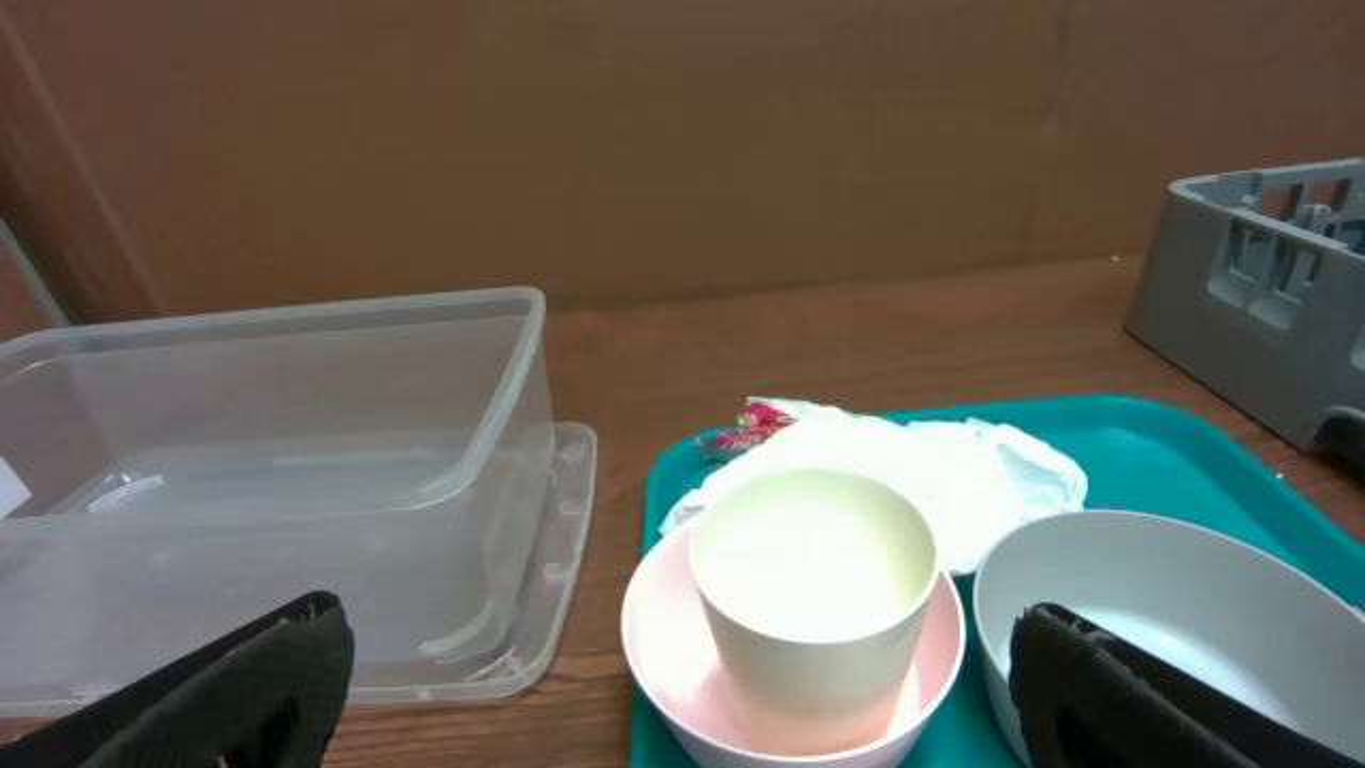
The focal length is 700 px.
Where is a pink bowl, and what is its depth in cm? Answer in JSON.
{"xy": [666, 636], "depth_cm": 24.9}
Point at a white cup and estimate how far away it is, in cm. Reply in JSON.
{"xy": [813, 542], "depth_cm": 23.3}
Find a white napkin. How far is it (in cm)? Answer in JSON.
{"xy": [988, 481], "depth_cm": 33.4}
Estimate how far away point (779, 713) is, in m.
0.206
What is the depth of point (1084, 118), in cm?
55.4
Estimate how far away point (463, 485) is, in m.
0.241
